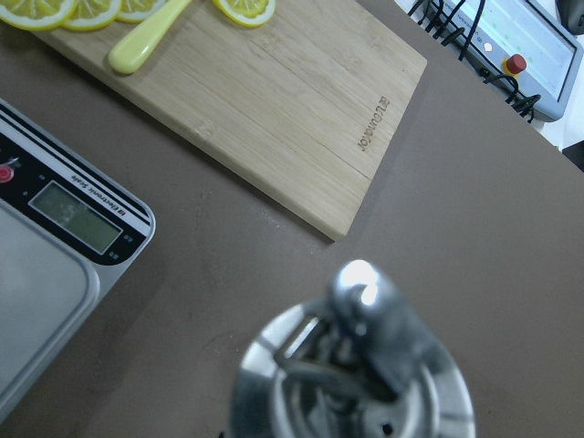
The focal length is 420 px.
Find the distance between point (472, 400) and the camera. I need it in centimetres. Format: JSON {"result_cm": 37.9}
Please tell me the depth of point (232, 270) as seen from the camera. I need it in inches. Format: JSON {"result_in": 12.7}
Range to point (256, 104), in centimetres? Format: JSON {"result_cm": 35.4}
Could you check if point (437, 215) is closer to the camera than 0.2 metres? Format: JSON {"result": false}
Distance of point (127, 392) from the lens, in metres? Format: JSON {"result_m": 0.273}
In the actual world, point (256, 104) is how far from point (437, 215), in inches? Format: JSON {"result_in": 8.2}
